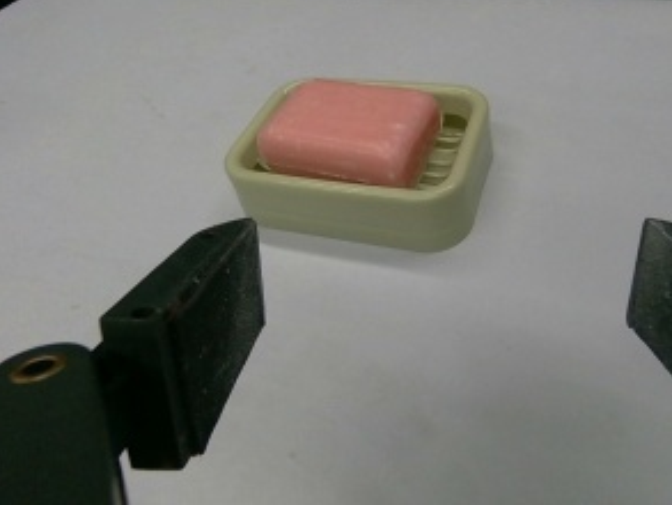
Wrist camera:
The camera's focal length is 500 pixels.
Input: Find the depth of the pink soap bar. Write numbers in words.
Output: Twenty-two centimetres.
Input: Find the depth of the soap dish. Write numbers in words.
Output: Twenty-one centimetres.
Input: length the pink soap bar please
Write numbers in words.
Output: Eight centimetres.
Input: How much distance lies between the pink soap bar at pixel (349, 131) and the soap dish at pixel (418, 219), point to point? Write numbers in words.
Output: Five centimetres.
